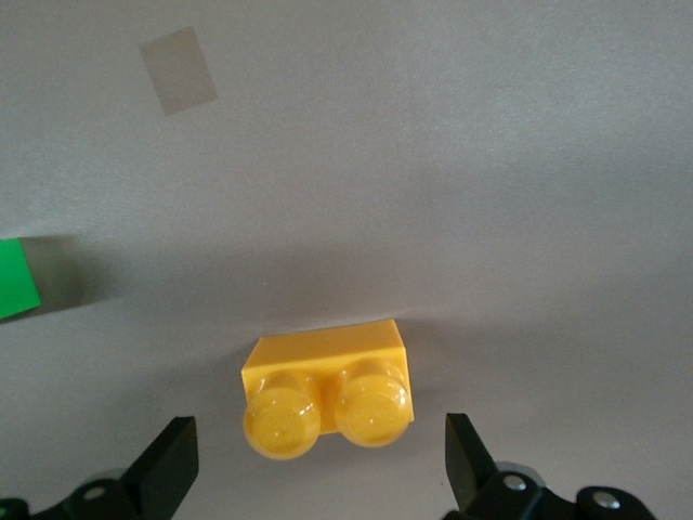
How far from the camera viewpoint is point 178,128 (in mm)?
176

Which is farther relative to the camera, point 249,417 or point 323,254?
point 323,254

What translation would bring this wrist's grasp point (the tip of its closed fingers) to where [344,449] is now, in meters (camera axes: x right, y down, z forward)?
(0.008, 0.026, 0.036)

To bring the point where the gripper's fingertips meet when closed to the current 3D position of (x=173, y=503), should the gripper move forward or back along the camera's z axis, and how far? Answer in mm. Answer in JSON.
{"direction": "back", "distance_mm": 34}

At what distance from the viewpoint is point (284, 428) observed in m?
0.14

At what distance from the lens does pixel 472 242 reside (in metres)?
0.19

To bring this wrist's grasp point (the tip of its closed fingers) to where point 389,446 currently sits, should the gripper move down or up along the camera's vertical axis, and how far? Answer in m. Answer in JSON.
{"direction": "down", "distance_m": 0.025}

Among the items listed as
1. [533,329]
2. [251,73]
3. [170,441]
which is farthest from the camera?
[533,329]

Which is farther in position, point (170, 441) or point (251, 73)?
point (251, 73)

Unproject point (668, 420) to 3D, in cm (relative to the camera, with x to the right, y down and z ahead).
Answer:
(15.6, 7.6, 20.3)

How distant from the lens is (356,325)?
0.19 m

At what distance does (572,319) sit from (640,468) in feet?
0.29

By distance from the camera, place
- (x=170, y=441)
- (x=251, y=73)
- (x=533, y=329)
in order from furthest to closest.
(x=533, y=329)
(x=251, y=73)
(x=170, y=441)

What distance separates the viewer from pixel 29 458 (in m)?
0.20

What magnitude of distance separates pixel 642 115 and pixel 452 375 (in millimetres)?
142

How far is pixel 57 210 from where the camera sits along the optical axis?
0.18 meters

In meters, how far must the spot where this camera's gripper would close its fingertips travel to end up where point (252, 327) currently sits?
0.05

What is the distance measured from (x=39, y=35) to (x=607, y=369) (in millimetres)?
288

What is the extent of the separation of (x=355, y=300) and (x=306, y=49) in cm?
10.9

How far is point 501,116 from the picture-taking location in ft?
0.59

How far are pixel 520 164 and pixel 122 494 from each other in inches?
7.21

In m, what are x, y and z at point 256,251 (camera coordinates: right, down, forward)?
(-0.041, -0.006, 0.185)

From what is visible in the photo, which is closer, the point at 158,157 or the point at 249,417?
the point at 249,417

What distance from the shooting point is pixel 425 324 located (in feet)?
0.63

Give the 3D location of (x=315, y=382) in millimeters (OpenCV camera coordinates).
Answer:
(-13, 45, 158)

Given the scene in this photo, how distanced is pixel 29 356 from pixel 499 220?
22.0cm

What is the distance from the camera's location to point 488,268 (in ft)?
0.62
